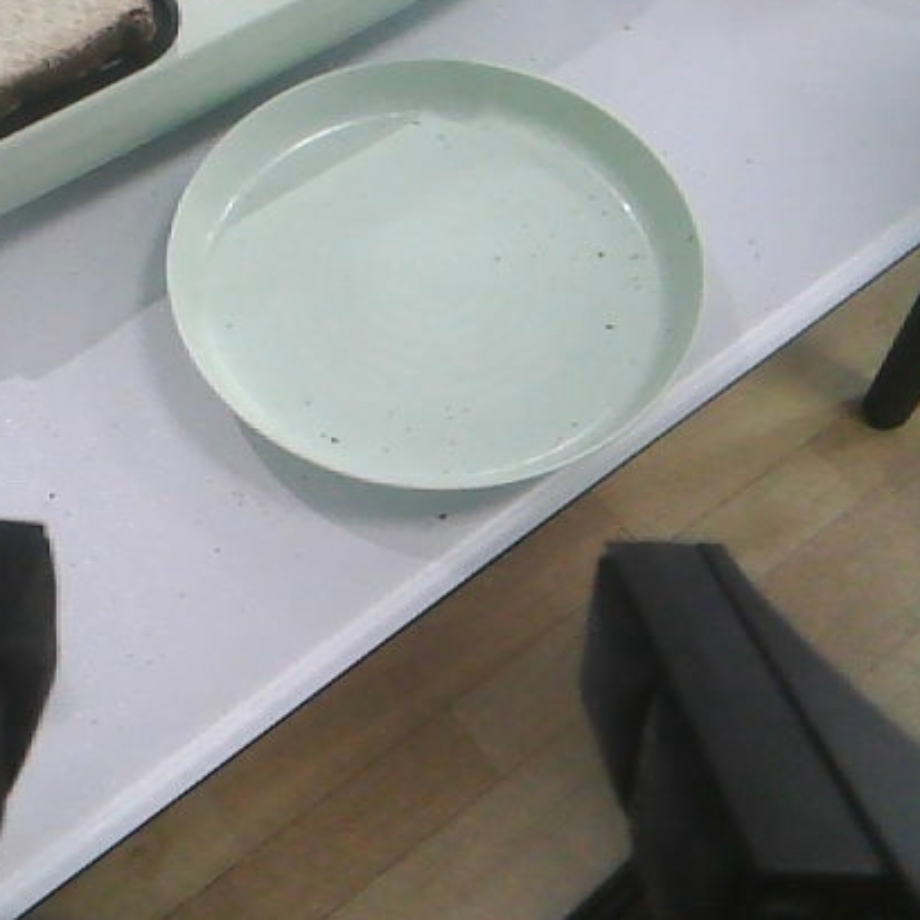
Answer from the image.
Input: camera to the plate located at (434, 264) distance pls
(A) 40 centimeters
(B) 84 centimeters
Output: A
Input: the plate located at (434, 264), width
(A) 8 centimeters
(B) 28 centimeters
(C) 12 centimeters
(D) 18 centimeters
Output: D
